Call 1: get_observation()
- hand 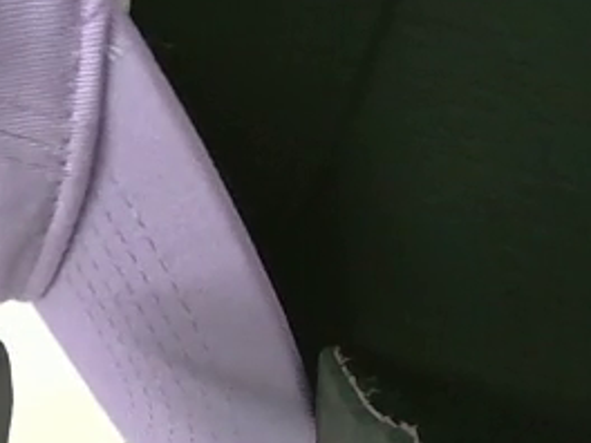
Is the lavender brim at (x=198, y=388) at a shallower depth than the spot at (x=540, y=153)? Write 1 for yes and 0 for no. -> 0
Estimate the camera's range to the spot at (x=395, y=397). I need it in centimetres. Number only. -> 11.9
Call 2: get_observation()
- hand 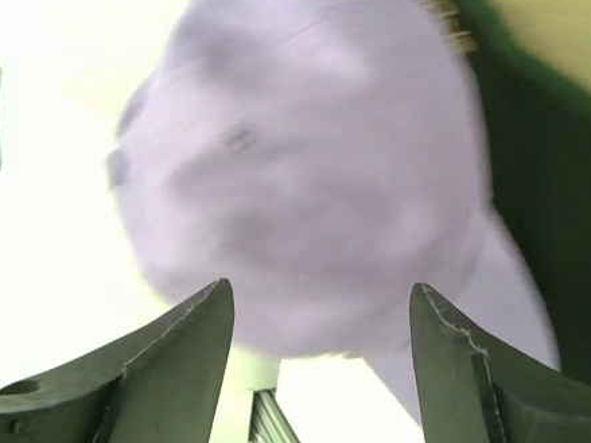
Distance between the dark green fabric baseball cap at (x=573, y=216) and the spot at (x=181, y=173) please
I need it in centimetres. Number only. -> 15.6
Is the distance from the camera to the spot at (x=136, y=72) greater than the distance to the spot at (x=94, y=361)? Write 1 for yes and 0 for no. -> 1
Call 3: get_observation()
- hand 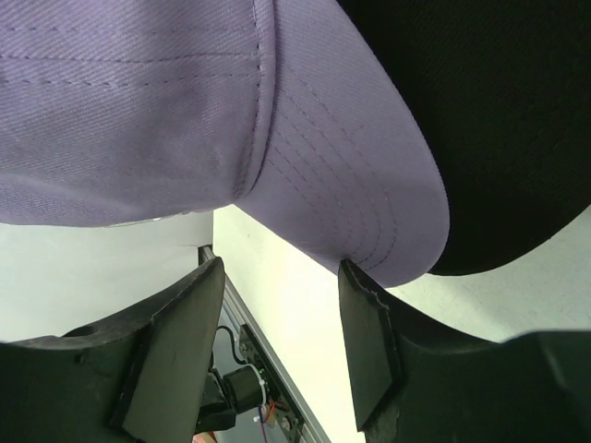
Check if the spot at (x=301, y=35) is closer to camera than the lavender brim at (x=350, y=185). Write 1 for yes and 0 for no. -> 1
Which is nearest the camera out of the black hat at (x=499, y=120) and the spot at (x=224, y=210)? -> black hat at (x=499, y=120)
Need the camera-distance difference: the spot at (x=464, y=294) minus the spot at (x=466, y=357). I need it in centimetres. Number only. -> 19.3
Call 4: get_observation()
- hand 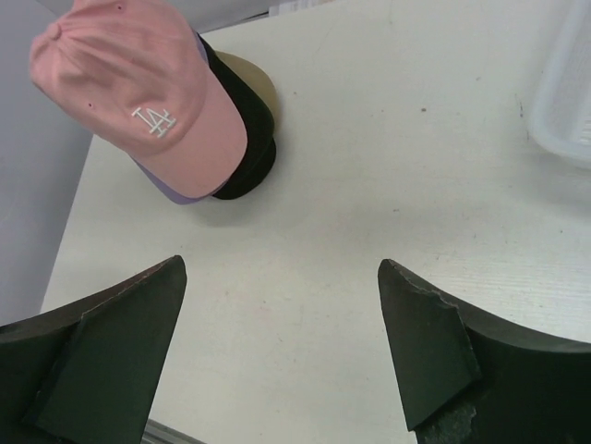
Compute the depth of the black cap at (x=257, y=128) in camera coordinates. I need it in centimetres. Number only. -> 47.4
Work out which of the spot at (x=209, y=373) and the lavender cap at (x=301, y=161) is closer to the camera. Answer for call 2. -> spot at (x=209, y=373)
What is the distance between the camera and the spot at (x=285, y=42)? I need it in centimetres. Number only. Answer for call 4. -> 62.6
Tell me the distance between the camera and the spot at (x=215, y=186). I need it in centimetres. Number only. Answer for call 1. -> 12.6
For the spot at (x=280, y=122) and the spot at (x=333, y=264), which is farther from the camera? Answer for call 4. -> spot at (x=280, y=122)
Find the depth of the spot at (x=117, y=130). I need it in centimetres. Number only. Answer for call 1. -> 12.4
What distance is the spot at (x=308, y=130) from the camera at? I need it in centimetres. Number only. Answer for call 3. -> 10.3
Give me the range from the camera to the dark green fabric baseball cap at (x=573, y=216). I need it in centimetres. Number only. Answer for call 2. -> 20.8
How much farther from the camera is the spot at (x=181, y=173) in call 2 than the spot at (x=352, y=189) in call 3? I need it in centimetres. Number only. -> 7.2
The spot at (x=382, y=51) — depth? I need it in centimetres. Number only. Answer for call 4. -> 53.1
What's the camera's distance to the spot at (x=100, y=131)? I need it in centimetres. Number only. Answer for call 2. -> 65.8
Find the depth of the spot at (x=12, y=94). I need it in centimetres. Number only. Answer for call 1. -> 12.0
